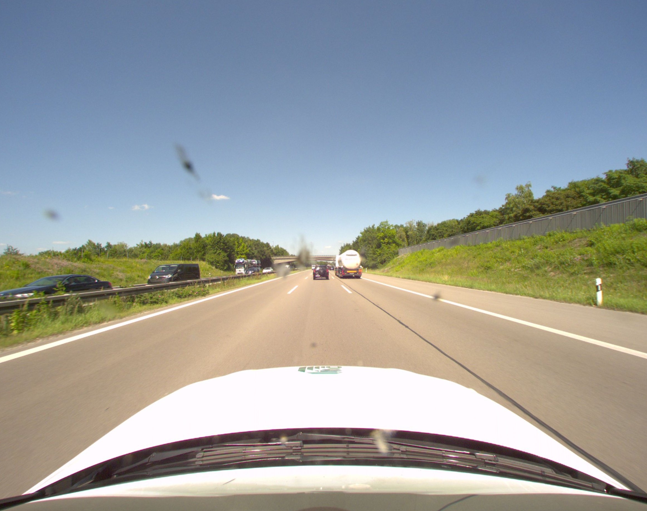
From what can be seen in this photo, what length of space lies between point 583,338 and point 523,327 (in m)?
1.10

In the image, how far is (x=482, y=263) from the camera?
25596 mm

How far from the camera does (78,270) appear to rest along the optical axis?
109ft

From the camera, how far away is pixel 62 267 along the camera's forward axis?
31.7m

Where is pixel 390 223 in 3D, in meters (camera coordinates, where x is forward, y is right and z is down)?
(68.30, 16.69, -7.77)

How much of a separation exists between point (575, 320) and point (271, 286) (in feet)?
53.8

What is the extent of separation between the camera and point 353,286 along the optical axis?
19683 millimetres

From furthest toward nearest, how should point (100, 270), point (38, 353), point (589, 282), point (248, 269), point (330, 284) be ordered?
point (248, 269) > point (100, 270) > point (330, 284) > point (589, 282) > point (38, 353)

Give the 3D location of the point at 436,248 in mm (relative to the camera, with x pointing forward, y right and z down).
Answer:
(43043, 17856, -1123)

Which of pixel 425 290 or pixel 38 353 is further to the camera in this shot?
pixel 425 290

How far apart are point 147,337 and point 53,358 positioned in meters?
1.51

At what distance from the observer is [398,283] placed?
75.4 ft

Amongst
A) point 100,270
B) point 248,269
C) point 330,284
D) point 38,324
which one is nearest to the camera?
point 38,324

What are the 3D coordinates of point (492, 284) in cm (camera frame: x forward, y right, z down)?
(1667, 1028, 178)

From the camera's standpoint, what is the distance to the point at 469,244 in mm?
34344

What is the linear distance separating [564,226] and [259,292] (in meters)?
23.6

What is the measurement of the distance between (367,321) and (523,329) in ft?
11.8

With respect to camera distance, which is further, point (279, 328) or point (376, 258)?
point (376, 258)

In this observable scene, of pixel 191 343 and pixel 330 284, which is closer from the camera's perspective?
pixel 191 343

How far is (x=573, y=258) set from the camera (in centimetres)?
1665

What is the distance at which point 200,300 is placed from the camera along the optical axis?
12.0m

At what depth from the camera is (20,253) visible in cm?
2978

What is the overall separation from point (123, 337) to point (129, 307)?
4.71 meters
